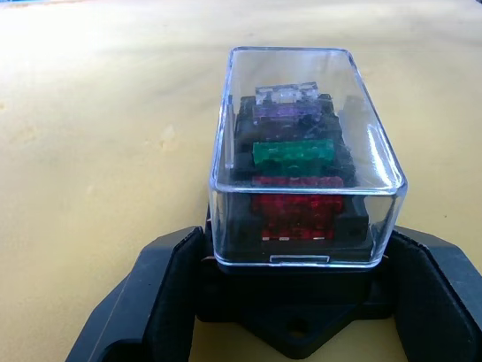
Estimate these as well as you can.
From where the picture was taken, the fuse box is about 3 inches away.
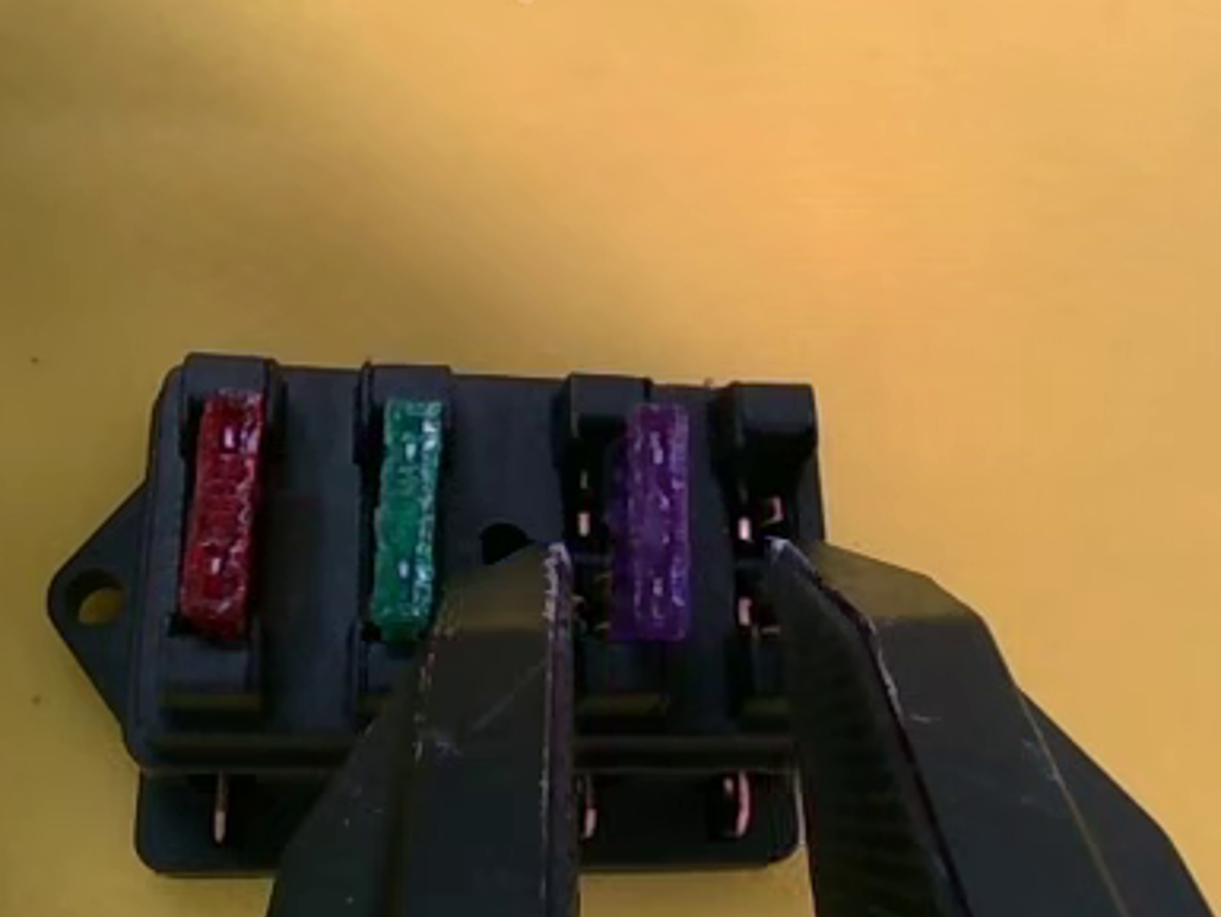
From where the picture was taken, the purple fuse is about 5 inches away.
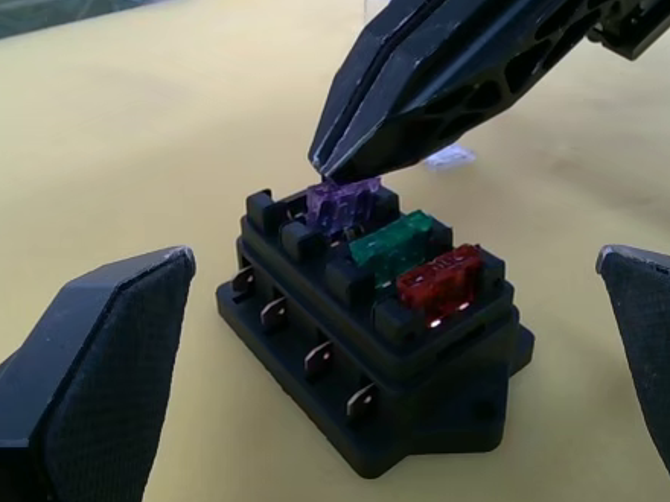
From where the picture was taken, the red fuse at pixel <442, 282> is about 5 inches away.
